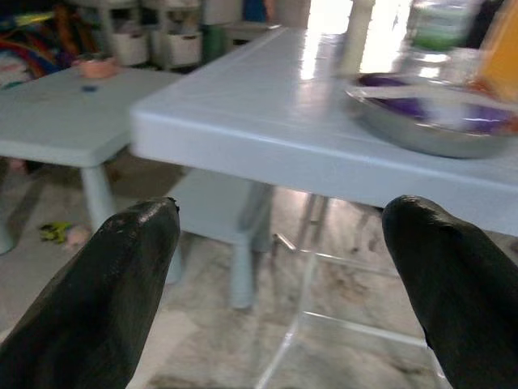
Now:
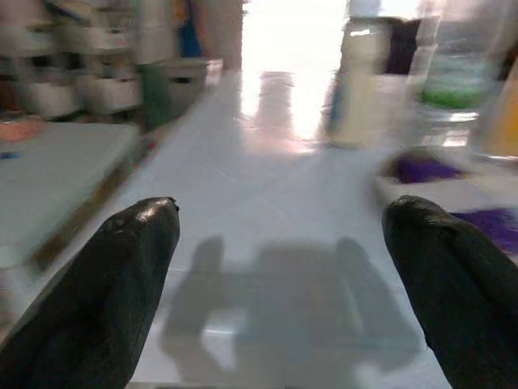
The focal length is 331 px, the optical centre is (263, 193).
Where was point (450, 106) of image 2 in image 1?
[430, 49]
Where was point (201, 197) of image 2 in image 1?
[227, 89]
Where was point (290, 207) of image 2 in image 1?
[286, 100]
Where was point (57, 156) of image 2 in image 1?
[128, 93]
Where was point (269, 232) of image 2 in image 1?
[265, 107]
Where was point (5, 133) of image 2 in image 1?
[90, 70]
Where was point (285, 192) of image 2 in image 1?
[286, 94]
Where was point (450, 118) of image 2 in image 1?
[429, 58]
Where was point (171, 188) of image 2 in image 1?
[209, 84]
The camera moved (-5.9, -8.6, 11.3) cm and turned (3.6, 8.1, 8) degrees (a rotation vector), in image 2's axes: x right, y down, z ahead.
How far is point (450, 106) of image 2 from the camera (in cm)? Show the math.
Same point in image 1: (430, 49)
Lens distortion: small
Without the rotation = (430, 49) rotated by (-3.6, -8.1, -8) degrees = (354, 63)
Shift in x = 354 − 450 = -96 px
Pixels from centre = 354 − 263 = 91 px
Depth = (focal length × move right − pixels from centre × move ahead) ÷ shift = (331 × (-5.9) − 91 × 11.3) ÷ (-96) = (-1952.9 − 1028.3) ÷ (-96) = -2981.2 ÷ (-96) = 31.1 cm
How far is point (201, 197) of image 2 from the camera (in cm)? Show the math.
Same point in image 1: (227, 89)
Lens distortion: small
Without the rotation = (227, 89) rotated by (-3.6, -8.1, -8) degrees = (167, 118)
Shift in y = 118 − 197 = -79 px
Pixels from centre = 118 − 193 = -75 px
Depth = (focal length × move down − pixels from centre × move ahead) ÷ shift = (331 × (-8.6) − (-75) × 11.3) ÷ (-79) = (-2846.6 − (-847.5)) ÷ (-79) = -1999.1 ÷ (-79) = 25.3 cm
